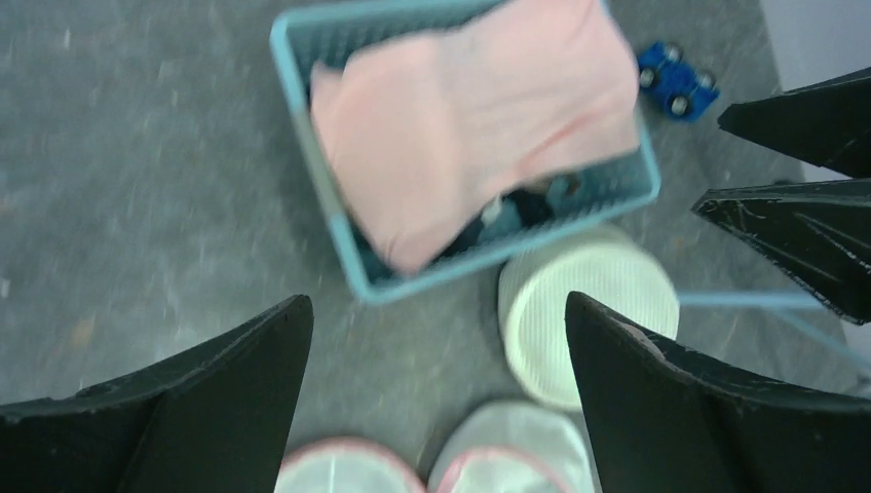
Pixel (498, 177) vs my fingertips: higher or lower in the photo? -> higher
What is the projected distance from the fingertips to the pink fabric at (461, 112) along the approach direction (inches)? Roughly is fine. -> about 9 in
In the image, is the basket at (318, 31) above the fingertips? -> yes
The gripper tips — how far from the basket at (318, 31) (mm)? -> about 266 mm
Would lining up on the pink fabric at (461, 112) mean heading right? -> yes
